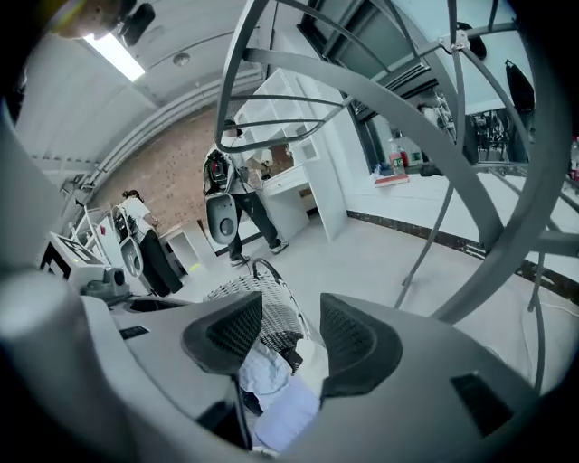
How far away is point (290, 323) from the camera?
1.376 feet

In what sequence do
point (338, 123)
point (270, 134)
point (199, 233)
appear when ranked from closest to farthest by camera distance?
point (338, 123) → point (270, 134) → point (199, 233)

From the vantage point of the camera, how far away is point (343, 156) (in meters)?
1.22

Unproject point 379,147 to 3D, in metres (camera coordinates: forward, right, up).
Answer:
(1.201, 0.953, 0.810)

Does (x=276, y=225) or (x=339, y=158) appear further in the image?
(x=276, y=225)

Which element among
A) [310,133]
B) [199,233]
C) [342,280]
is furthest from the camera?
[199,233]

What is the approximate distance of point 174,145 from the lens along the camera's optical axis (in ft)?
5.59

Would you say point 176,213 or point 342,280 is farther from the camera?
point 176,213

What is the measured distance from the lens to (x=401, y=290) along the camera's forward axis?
498 mm

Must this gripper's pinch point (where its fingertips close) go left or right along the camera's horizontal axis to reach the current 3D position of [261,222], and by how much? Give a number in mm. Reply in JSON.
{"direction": "left", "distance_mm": 279}

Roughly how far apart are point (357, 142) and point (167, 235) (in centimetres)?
251.1

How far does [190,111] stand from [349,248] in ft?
9.95

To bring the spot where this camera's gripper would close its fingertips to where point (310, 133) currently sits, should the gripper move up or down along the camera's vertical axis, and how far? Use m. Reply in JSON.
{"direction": "up", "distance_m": 0.469}

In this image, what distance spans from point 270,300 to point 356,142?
1518 millimetres

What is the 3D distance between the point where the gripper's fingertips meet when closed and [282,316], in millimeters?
416

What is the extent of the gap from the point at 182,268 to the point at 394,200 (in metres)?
3.08

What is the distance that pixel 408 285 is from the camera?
47.4 cm

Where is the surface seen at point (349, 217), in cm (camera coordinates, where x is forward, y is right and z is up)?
(155.9, 71.2, 7.6)

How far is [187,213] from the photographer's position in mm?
1982

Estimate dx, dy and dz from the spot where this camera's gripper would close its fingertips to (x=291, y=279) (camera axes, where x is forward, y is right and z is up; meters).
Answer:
(0.823, 0.019, -0.344)

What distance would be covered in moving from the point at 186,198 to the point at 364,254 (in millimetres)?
2535

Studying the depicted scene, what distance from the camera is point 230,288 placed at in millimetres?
405

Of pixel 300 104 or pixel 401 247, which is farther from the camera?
pixel 300 104

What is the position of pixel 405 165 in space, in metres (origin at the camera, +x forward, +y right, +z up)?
(0.959, 1.035, 0.518)

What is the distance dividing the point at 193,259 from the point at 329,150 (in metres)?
2.35

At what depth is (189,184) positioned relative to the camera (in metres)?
1.90

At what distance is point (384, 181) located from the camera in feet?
2.81
